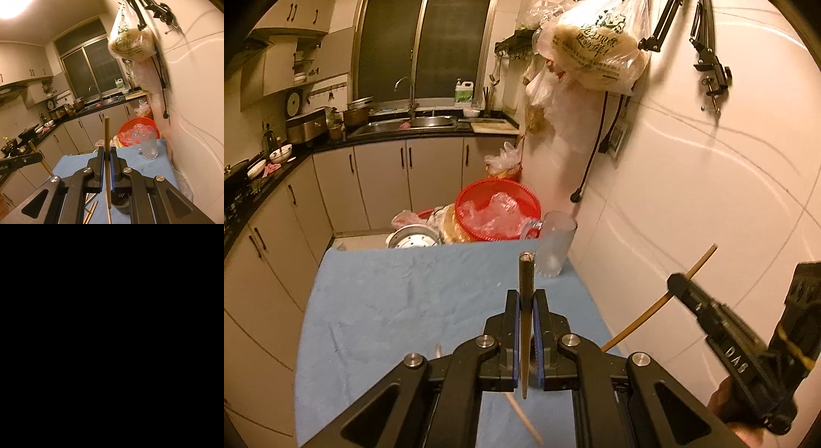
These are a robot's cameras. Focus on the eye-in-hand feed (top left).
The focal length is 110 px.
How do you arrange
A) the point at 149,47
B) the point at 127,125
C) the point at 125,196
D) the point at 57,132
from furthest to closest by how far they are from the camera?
the point at 57,132 > the point at 127,125 > the point at 149,47 > the point at 125,196

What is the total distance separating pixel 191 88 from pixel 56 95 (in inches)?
94.30

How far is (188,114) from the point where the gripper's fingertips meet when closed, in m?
0.382

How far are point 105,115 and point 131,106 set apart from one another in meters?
0.409

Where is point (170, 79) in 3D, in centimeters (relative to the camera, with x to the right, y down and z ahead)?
(28.2, -16.1, 44.3)

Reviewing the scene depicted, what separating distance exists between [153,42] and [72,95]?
6.683 feet

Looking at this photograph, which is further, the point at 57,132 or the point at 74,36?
the point at 74,36

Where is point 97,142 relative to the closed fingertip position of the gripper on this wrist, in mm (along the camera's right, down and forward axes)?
(-138, 266, 932)

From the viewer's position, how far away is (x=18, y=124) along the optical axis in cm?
124.7

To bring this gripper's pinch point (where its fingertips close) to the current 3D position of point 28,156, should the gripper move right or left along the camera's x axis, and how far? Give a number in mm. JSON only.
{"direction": "left", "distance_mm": 131}

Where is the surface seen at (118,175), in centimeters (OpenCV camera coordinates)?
(0.6, 4.9, 7.1)

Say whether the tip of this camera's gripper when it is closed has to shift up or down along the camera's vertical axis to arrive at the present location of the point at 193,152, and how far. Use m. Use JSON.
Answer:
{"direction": "down", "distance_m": 0.110}

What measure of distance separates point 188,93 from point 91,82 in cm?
199.6

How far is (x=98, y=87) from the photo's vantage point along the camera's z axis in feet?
6.949

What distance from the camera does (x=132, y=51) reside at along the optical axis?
1.426 ft

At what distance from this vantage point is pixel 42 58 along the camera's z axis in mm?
1704

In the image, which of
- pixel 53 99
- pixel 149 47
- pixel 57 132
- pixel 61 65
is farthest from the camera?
pixel 53 99

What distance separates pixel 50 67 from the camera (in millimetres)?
1944

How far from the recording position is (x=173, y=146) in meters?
0.617

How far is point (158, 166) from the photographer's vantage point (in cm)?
39.7

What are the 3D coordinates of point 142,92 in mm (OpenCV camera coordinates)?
(436, -279, 1446)

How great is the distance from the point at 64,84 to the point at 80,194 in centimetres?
233.5

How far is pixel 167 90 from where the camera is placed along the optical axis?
0.526m

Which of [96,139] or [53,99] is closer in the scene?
[96,139]

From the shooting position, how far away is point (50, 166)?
1133 mm

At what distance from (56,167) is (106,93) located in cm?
171.9

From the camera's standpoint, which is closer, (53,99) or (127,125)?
(127,125)
